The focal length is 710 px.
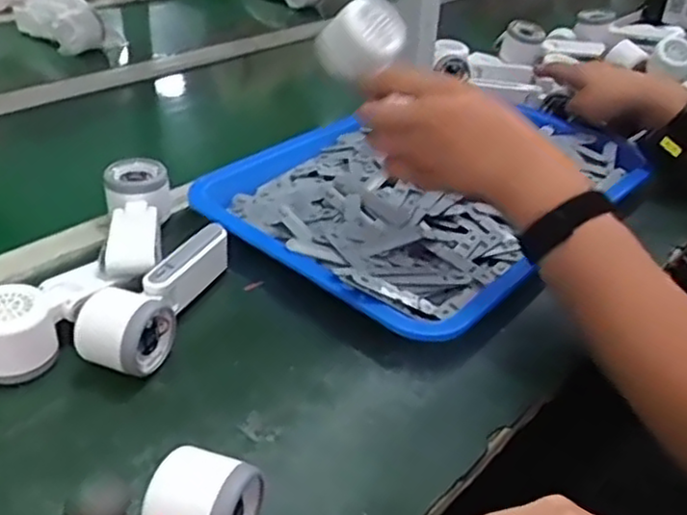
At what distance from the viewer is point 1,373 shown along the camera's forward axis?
1.767ft

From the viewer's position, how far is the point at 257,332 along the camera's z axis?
60.4 cm

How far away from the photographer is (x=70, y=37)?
1108 mm

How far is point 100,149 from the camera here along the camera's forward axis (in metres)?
1.464

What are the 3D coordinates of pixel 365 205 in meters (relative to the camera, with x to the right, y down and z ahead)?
(0.022, -0.051, 0.692)

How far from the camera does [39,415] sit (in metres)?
0.515

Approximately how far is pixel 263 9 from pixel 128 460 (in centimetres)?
116.7

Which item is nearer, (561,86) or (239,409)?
(239,409)

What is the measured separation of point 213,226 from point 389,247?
15.9 centimetres

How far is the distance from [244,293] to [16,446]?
224mm

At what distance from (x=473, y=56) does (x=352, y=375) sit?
0.688 meters

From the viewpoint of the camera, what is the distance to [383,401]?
546 mm

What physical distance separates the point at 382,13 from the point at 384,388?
0.308 meters

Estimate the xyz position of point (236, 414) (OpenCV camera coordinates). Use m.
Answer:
(-0.078, 0.115, 0.528)

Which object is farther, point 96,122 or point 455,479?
point 96,122

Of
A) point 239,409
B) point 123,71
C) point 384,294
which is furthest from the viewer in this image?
point 123,71

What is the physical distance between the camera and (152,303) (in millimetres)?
549

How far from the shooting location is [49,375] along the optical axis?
0.548 meters

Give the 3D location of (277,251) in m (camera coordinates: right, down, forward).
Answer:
(-0.058, -0.005, 0.639)

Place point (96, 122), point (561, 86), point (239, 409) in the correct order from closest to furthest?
1. point (239, 409)
2. point (561, 86)
3. point (96, 122)

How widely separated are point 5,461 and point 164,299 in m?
0.158

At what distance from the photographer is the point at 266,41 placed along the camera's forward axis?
117.5 centimetres

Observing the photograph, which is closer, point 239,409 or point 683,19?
point 239,409
